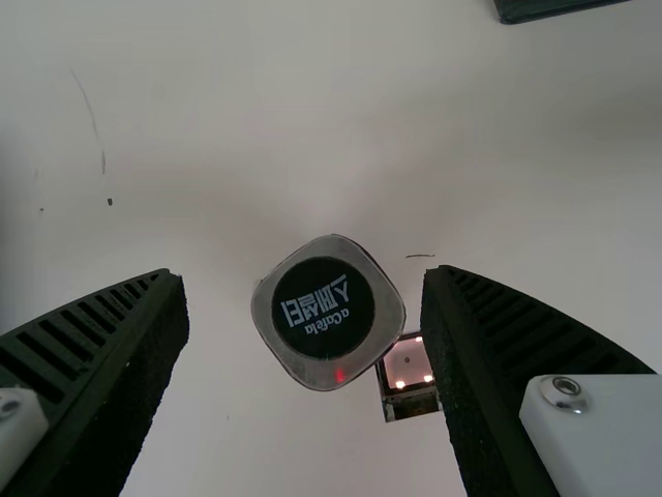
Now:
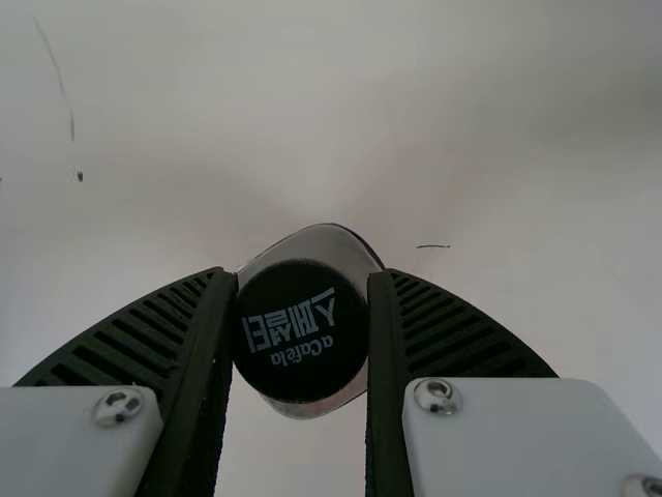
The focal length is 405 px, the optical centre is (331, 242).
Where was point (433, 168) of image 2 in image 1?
[418, 186]
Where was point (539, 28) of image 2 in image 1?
[506, 62]
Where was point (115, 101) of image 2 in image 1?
[140, 137]
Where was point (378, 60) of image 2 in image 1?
[367, 94]
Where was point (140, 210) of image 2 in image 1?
[162, 230]
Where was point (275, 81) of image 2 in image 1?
[278, 115]
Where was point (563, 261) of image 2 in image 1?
[536, 264]
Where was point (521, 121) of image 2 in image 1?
[494, 143]
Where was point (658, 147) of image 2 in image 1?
[616, 161]
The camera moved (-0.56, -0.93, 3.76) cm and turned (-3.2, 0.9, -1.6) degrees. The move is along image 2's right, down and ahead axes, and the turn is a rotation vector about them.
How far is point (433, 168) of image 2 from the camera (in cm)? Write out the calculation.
Same point in image 1: (418, 186)
Lens distortion: small
With the camera's turn undone = (418, 186) rotated by (3.2, -0.9, 1.6) degrees = (414, 165)
Shift in x = 414 − 433 = -19 px
Pixels from centre = 414 − 331 = 83 px
Depth = (focal length × move right − pixels from centre × move ahead) / shift = (405 × (-0.56) − 83 × 3.76) / (-19) = (-226.8 − 312.08) / (-19) = -538.88 / (-19) = 28.4 cm
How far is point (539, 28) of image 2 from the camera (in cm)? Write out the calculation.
Same point in image 1: (506, 62)
Lens distortion: small
With the camera's turn undone = (506, 62) rotated by (3.2, -0.9, 1.6) degrees = (508, 41)
Shift in x = 508 − 539 = -31 px
Pixels from centre = 508 − 331 = 177 px
Depth = (focal length × move right − pixels from centre × move ahead) / shift = (405 × (-0.56) − 177 × 3.76) / (-31) = (-226.8 − 665.52) / (-31) = -892.32 / (-31) = 28.8 cm
